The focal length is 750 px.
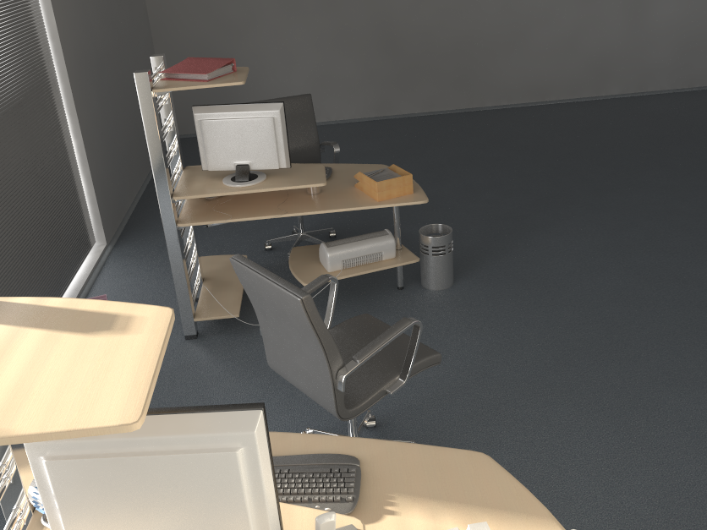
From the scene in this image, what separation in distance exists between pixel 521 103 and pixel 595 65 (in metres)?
0.92

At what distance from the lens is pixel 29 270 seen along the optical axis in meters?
4.35

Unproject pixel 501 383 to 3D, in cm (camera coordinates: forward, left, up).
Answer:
(379, -74, -59)

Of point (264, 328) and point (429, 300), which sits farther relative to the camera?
point (429, 300)

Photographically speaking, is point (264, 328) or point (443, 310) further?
point (443, 310)

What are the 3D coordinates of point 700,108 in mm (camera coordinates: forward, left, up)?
(7965, -3698, 1667)

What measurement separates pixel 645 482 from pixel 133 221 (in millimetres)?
4530

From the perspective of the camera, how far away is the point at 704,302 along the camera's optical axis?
14.3 ft

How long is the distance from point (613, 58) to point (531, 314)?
17.1ft

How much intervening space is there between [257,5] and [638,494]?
6.51 m

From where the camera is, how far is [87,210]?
551 centimetres

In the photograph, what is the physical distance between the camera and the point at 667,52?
27.8ft

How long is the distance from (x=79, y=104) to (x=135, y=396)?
177 inches

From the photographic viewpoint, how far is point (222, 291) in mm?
4642

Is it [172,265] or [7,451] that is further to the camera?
[172,265]

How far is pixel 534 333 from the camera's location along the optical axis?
13.8ft

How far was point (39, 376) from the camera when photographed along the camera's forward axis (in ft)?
4.66

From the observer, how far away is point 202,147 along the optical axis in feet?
13.7

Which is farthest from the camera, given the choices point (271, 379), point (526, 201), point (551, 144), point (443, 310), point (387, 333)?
point (551, 144)

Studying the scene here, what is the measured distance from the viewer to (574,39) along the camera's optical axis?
834cm

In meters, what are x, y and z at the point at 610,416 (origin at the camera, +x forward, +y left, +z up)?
(3.50, -1.19, -0.70)

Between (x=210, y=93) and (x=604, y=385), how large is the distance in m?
5.95

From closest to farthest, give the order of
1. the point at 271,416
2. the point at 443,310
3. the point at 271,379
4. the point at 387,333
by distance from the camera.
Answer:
the point at 387,333
the point at 271,416
the point at 271,379
the point at 443,310
